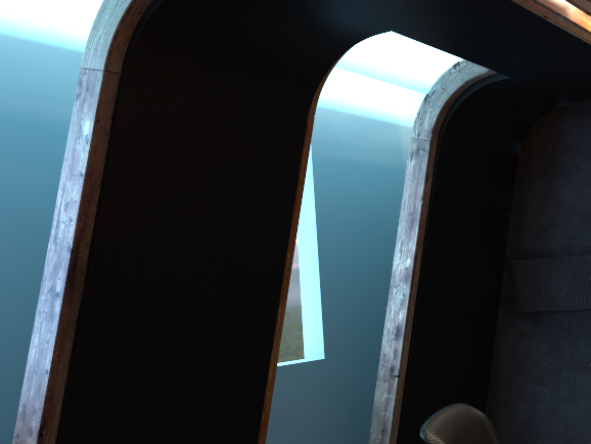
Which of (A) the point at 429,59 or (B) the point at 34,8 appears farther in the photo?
(A) the point at 429,59

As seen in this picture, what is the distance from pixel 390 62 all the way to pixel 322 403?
2.98m

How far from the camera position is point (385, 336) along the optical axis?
7115 millimetres

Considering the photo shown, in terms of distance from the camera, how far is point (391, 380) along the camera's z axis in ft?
23.2

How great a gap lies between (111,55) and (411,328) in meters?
3.70

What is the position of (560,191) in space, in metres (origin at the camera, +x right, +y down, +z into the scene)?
(2.34, -0.27, 7.99)

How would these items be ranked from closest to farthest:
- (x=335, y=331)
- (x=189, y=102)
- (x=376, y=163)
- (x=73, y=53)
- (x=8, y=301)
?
(x=189, y=102)
(x=8, y=301)
(x=73, y=53)
(x=335, y=331)
(x=376, y=163)

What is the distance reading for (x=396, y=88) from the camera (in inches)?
355

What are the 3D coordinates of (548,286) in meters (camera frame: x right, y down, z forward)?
(2.21, 0.55, 8.04)

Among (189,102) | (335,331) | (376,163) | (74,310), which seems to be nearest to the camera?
(74,310)

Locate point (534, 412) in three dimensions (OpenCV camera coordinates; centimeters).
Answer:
(205, 160, 813)

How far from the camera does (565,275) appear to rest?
7.94 meters

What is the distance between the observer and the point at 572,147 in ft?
26.0

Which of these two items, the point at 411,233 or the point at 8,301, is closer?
the point at 8,301

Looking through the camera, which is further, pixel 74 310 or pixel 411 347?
pixel 411 347

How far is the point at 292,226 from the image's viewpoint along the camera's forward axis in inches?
223

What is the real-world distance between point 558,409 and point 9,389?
4790 mm

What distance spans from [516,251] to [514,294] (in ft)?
1.23

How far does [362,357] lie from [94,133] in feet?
14.1

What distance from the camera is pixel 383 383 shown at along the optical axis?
712cm

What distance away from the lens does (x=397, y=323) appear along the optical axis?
7059 millimetres

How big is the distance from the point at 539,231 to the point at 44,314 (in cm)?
500

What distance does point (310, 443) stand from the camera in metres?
7.29
